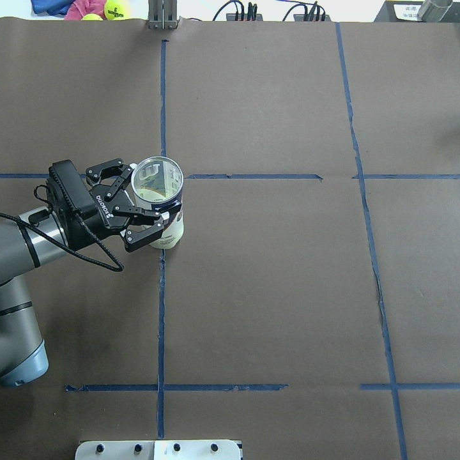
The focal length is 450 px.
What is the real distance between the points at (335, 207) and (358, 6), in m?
0.67
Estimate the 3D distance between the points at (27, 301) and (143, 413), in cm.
26.8
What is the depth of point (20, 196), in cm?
88.2
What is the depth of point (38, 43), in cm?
102.1
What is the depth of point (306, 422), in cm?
73.8
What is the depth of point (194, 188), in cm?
89.0
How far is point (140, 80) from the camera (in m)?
0.98
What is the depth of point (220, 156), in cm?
91.5
